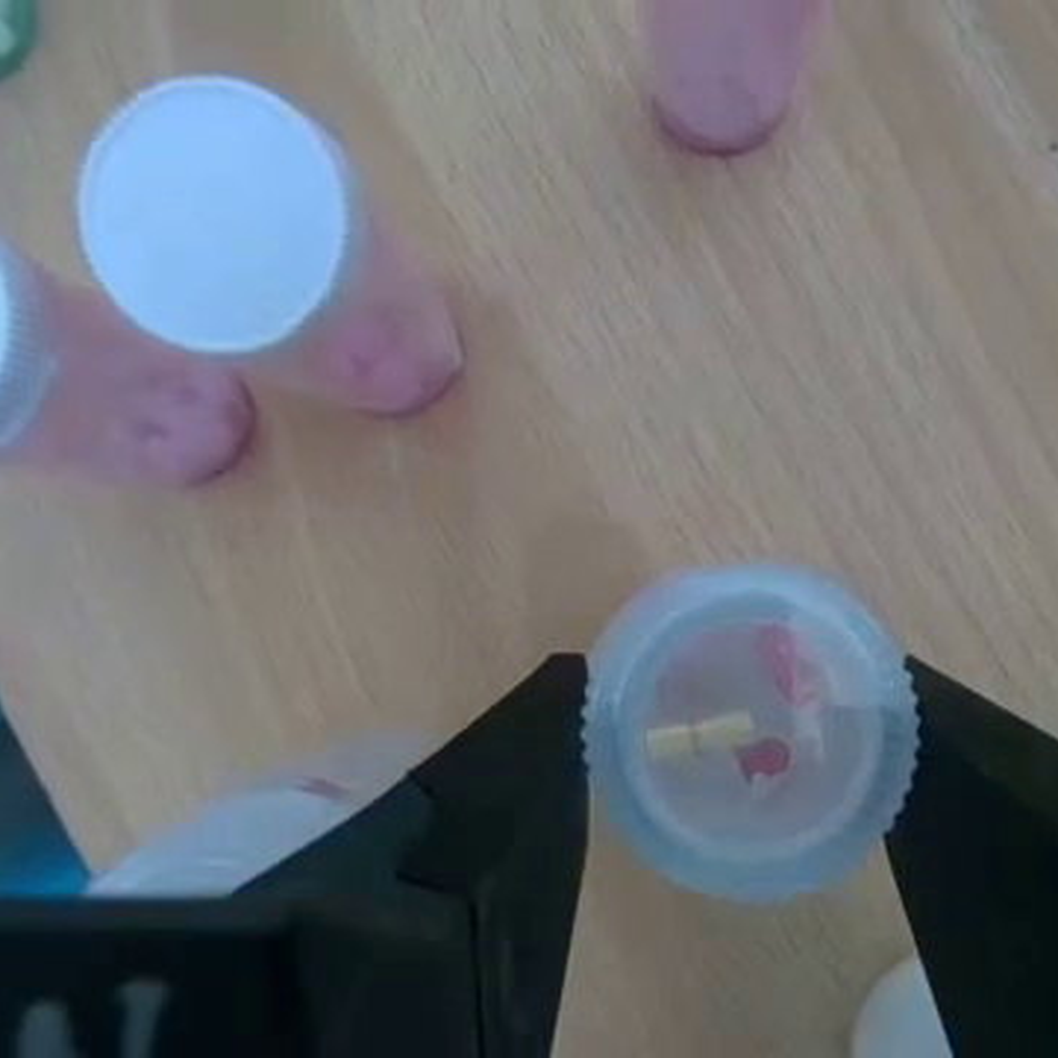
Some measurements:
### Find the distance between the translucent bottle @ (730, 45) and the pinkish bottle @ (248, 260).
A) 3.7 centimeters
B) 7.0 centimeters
B

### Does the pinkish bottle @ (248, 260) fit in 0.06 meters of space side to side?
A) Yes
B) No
A

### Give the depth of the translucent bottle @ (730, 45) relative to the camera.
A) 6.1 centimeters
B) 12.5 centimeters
B

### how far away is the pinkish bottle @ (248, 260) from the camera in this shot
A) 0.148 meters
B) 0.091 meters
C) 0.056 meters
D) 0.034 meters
B

